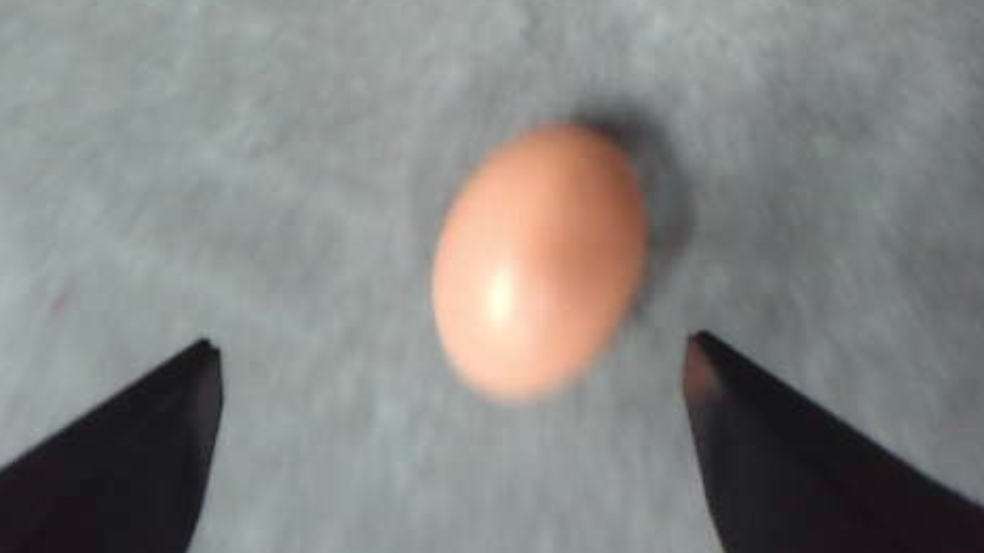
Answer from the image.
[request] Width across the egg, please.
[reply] 0.042 metres
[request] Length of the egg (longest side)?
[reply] 0.060 metres
